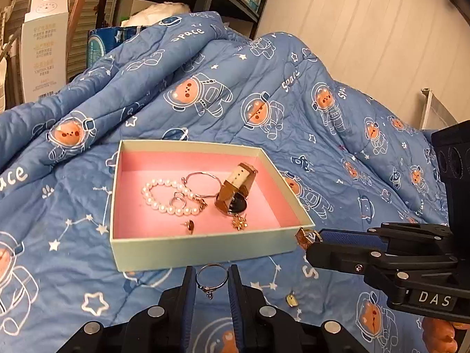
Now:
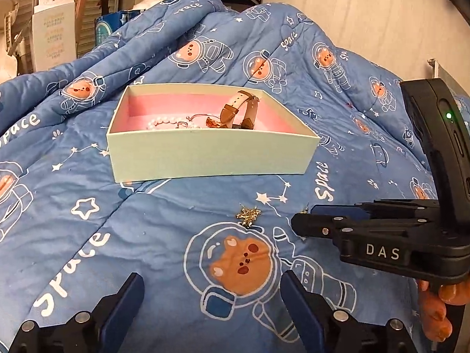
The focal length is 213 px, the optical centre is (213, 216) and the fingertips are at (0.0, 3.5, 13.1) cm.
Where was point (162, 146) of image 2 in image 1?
[164, 248]
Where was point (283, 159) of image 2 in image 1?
[276, 245]
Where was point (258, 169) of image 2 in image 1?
[252, 254]
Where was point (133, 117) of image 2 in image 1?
[126, 171]
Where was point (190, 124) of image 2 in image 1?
[186, 192]
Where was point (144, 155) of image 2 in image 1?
[147, 255]
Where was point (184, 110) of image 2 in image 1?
[180, 168]
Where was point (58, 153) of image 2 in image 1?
[52, 226]
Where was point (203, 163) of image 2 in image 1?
[202, 257]
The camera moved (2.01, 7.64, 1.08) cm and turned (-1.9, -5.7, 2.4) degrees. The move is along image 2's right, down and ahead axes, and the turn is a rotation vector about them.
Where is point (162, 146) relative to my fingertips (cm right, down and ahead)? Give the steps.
Match in image 1: (164, 248)
Lens distortion: small
With the camera's turn undone = (164, 248) rotated by (1.9, 5.7, -2.4) degrees = (187, 242)
Shift in y = 242 − 146 = 96 px
Pixels from centre = 242 − 216 = 26 px
Depth = (focal length × move down − pixels from centre × move ahead) ÷ shift = (213 × 7.64 − 26 × 1.08) ÷ 96 = (1627.32 − 28.08) ÷ 96 = 1599.24 ÷ 96 = 16.7 cm
Right of the camera ≈ -4.2 cm
Down from the camera ≈ -5.8 cm
From the fingertips = (right, down, depth) − fingertips = (-4.2, -5.8, 16.7) − (0.0, 3.5, 13.1) = (-4.2, -9.3, 3.6) cm
Between the fingers? no
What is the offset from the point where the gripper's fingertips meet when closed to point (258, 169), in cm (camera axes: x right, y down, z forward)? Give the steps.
Match in image 1: (252, 254)
Lens distortion: small
With the camera's turn undone = (252, 254) rotated by (1.9, 5.7, -2.4) degrees = (276, 245)
Shift in y = 245 − 169 = 76 px
Pixels from centre = 245 − 216 = 29 px
Depth = (focal length × move down − pixels from centre × move ahead) ÷ shift = (213 × 7.64 − 29 × 1.08) ÷ 76 = (1627.32 − 31.32) ÷ 76 = 1596 ÷ 76 = 21.0 cm
Right of the camera ≈ 4.6 cm
Down from the camera ≈ -4.8 cm
From the fingertips = (right, down, depth) − fingertips = (4.6, -4.8, 21.0) − (0.0, 3.5, 13.1) = (4.6, -8.3, 7.9) cm
Between the fingers? no
